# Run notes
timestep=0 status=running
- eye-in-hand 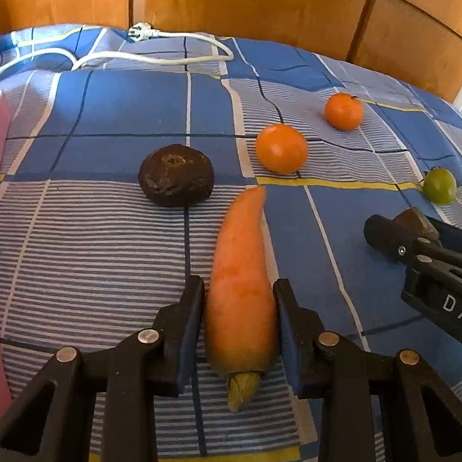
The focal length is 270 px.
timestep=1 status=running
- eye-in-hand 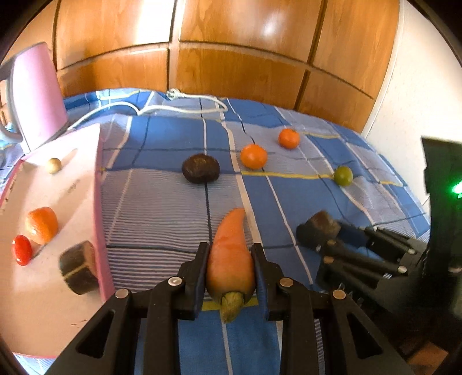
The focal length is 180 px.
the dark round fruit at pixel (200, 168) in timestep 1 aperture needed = 4.2 cm
